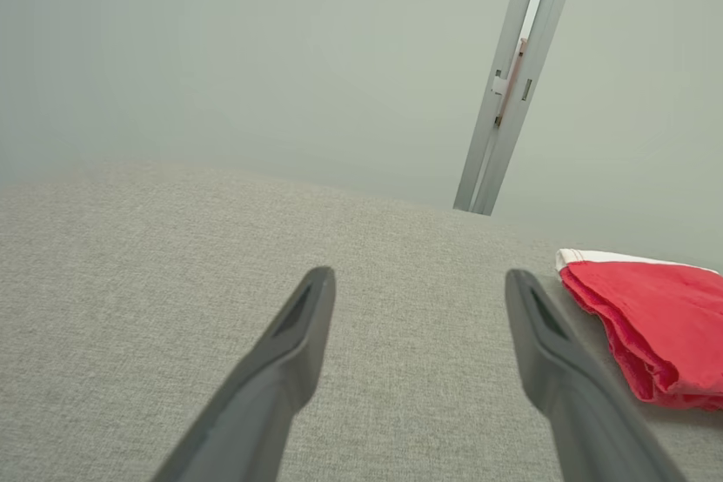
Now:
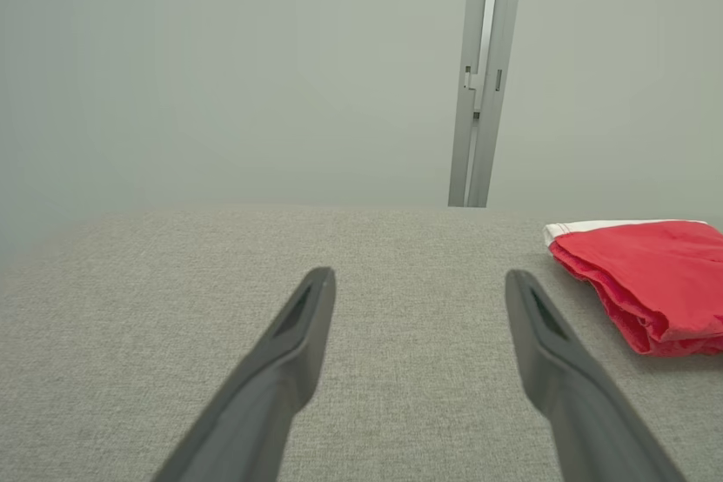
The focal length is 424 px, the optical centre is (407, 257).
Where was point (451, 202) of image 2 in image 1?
[457, 204]
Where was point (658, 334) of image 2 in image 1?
[664, 385]
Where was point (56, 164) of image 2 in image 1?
[60, 96]
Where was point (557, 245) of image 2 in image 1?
[568, 272]
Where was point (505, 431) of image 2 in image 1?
[496, 461]
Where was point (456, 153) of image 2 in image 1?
[471, 156]
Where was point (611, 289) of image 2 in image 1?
[620, 328]
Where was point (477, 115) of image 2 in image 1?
[498, 121]
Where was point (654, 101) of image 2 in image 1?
[677, 138]
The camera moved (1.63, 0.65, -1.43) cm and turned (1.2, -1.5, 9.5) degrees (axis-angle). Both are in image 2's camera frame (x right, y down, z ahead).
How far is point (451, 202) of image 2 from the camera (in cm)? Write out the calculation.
In image 1: (457, 204)
Lens distortion: small
Without the rotation = (457, 204) rotated by (-1.2, 1.5, -9.5) degrees = (459, 204)
Shift in x = 459 - 451 = 8 px, too small to triangulate
Depth by eye ≈ 85.4 cm
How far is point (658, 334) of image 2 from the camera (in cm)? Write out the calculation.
In image 1: (664, 385)
Lens distortion: small
Without the rotation = (664, 385) rotated by (-1.2, 1.5, -9.5) degrees = (700, 351)
Shift in x = 700 - 658 = 42 px
Pixels from centre = 700 - 407 = 293 px
Depth = (focal length * move right - pixels from centre * move ahead) / shift = (424 * 1.63 - 293 * (-1.43)) / 42 = (691.12 - (-418.99)) / 42 = 1110.11 / 42 = 26.4 cm
